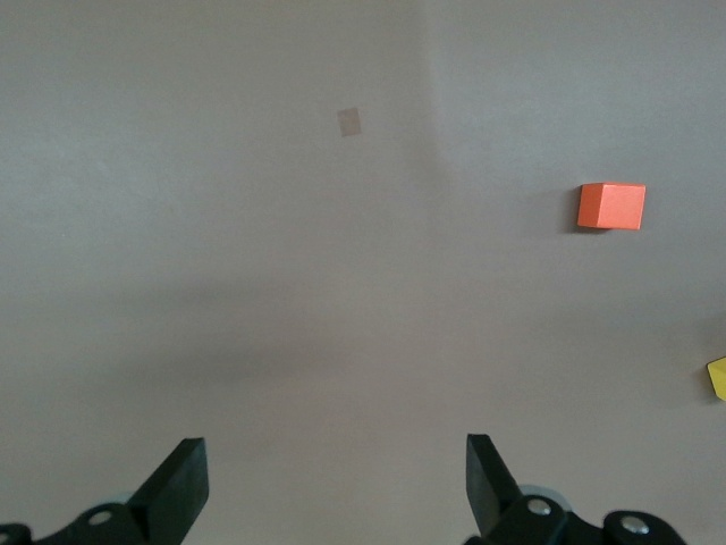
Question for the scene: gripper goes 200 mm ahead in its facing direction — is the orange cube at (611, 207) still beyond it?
yep

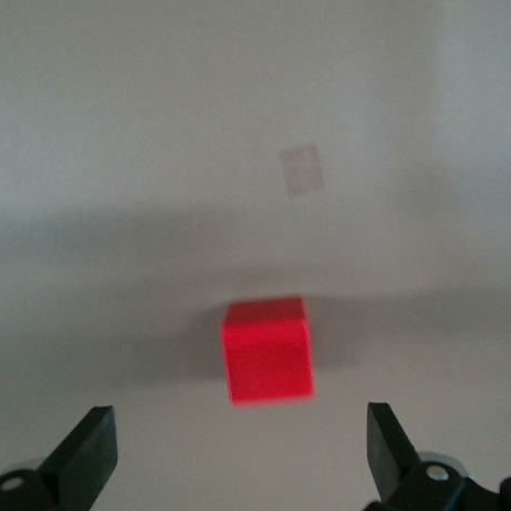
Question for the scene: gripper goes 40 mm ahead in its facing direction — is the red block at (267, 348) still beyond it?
yep

